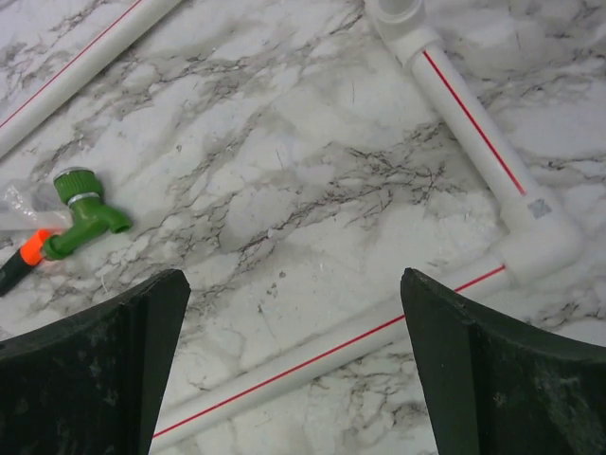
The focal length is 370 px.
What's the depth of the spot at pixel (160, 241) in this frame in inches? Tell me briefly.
Close to 14.1 in.
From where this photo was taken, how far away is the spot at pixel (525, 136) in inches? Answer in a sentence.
Its depth is about 10.2 in.
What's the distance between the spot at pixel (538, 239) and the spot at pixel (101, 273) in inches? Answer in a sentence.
I'd say 15.2 in.
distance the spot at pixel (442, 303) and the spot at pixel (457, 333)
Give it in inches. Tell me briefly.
roughly 0.5 in
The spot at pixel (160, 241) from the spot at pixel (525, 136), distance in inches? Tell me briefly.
Best guess: 12.7 in.
